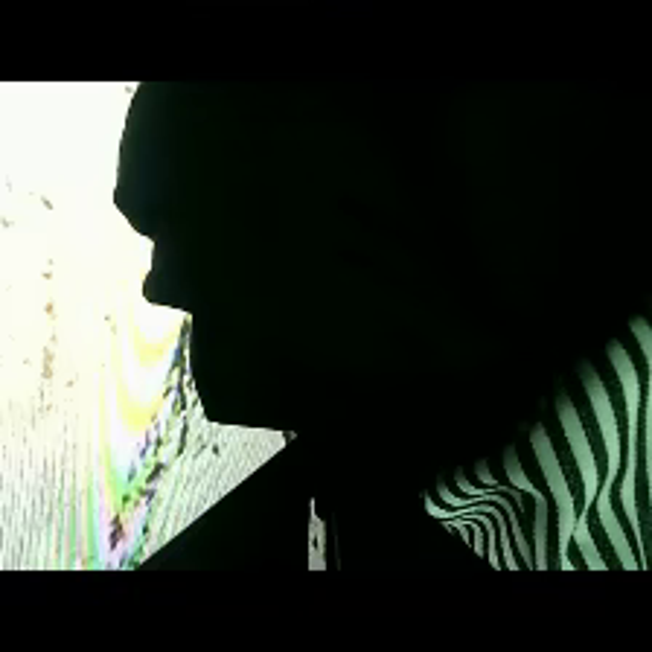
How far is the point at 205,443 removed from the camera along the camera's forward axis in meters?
0.240

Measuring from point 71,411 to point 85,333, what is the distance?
2.4cm

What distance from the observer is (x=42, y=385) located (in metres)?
0.200

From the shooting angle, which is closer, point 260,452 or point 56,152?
point 56,152

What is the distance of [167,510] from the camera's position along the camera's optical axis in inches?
9.35

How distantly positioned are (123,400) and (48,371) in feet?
0.088

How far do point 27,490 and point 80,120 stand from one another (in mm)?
107

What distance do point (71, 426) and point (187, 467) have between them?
0.045 metres

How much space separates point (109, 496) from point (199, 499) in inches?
1.34

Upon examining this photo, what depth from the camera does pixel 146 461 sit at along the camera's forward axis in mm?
228

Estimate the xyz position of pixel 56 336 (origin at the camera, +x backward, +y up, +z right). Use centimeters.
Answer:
(-19.8, 0.0, -7.0)

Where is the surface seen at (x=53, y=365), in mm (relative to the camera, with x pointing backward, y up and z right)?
(-200, -8, -72)

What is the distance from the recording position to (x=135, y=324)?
0.698ft

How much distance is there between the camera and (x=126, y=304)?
20.9 cm

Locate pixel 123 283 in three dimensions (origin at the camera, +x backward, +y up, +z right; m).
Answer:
(-0.207, 0.016, -0.053)

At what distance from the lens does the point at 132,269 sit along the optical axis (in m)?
0.208

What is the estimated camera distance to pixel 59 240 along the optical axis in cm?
19.1

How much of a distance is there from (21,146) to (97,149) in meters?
0.020

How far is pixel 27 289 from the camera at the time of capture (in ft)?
0.623
